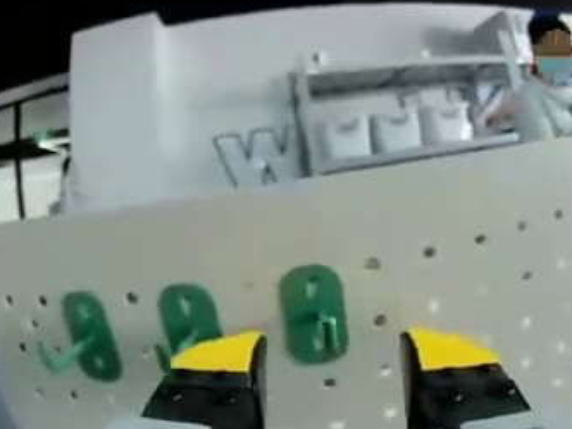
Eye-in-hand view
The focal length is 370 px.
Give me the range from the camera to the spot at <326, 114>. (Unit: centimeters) approx. 259.8 centimeters
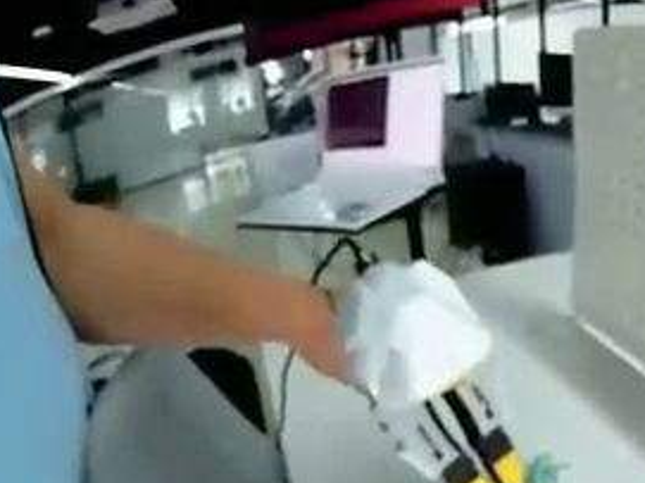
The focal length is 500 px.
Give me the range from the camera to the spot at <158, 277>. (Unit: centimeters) approx. 34.9 centimeters
